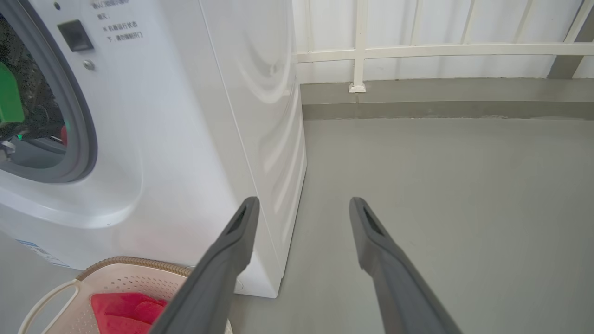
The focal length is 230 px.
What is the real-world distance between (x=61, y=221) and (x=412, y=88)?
4.196ft

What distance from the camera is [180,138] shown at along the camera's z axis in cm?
21.1

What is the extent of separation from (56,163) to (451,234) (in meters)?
0.794

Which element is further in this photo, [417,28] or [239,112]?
[417,28]

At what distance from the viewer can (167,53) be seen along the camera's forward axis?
0.529ft

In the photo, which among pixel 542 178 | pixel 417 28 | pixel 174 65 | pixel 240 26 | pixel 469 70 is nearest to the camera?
pixel 174 65

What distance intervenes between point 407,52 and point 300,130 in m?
0.683

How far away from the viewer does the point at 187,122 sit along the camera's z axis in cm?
19.8

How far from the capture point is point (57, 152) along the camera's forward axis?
1.172 feet

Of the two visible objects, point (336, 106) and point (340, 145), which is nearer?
point (340, 145)

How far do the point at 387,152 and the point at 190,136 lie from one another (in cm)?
76.0

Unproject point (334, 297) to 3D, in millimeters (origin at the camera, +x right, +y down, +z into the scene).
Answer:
(79, 232, 472)

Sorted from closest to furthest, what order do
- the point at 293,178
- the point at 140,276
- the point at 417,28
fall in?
1. the point at 140,276
2. the point at 293,178
3. the point at 417,28

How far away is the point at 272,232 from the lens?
0.409 meters

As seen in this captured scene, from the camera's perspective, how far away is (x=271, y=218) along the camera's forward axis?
1.292ft

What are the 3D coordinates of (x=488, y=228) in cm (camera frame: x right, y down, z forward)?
(48.1, 10.6, 55.4)

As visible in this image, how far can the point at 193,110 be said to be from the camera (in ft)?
0.624

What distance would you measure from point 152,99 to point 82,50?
0.079 m

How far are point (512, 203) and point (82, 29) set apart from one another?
2.937ft

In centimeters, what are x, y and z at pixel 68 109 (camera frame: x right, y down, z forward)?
(-24.1, -8.2, 23.0)

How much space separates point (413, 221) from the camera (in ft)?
1.943

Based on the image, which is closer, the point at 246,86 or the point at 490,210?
the point at 246,86

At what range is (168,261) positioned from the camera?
1.334ft
